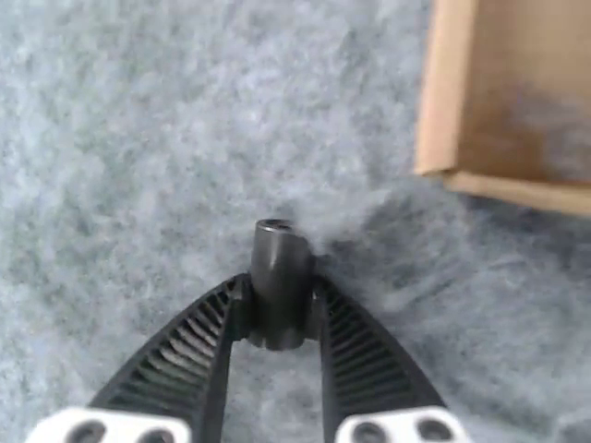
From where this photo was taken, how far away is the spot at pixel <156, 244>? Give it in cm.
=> 16.4 cm
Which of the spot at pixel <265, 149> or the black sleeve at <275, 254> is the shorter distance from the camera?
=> the black sleeve at <275, 254>
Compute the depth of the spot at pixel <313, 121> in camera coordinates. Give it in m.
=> 0.138 m
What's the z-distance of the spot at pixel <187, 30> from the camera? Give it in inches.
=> 5.9 in
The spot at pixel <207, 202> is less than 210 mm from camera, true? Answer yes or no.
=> yes
